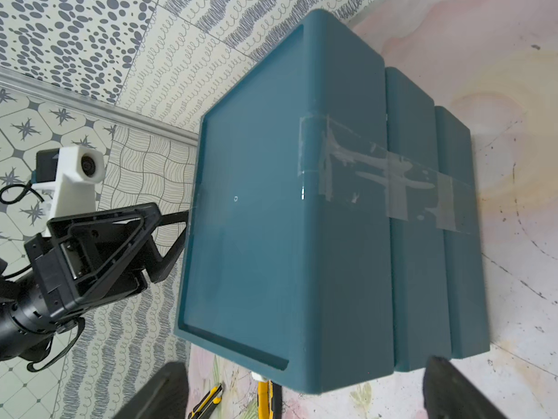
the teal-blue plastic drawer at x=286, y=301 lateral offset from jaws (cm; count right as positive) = -0.9
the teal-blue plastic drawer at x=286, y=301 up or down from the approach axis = down
